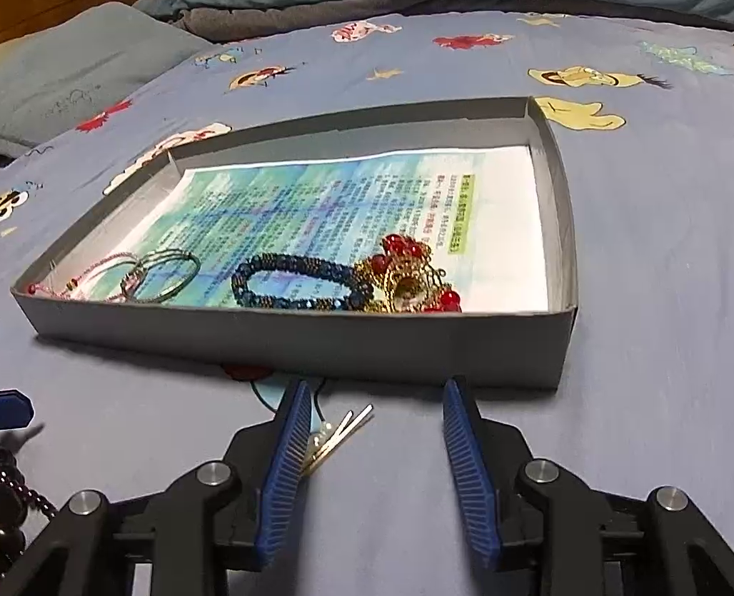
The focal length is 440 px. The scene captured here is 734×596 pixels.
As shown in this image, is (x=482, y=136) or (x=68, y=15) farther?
(x=68, y=15)

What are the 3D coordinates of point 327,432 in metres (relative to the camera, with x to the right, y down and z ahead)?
(-0.013, 0.044, 0.138)

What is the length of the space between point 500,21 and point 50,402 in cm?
91.4

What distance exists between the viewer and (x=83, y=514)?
2.48 inches

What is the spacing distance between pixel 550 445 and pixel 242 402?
4.22 inches

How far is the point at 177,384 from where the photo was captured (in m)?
0.169

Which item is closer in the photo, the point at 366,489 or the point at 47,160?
the point at 366,489

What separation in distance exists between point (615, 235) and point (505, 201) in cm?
6.2

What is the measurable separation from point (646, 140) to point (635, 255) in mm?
146

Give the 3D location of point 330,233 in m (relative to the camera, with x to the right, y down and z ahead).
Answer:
(-0.020, -0.035, 0.233)

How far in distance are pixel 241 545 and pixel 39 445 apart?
15.9 cm

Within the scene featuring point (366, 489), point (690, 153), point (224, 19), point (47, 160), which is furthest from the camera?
point (224, 19)

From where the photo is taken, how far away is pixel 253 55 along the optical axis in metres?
0.794

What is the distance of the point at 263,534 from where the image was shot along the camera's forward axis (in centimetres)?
6.9

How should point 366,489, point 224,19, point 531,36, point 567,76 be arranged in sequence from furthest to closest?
point 224,19
point 531,36
point 567,76
point 366,489

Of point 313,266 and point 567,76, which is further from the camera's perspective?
point 567,76

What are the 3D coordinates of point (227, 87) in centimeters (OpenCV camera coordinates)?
(-22.7, -33.9, 62.8)

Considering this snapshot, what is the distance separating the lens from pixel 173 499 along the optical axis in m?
0.071

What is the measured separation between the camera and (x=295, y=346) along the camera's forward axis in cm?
14.7

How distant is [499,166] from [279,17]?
3.426 feet

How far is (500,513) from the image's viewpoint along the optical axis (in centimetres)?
7.1

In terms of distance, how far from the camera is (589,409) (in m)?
0.121

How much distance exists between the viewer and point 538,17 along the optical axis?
750mm
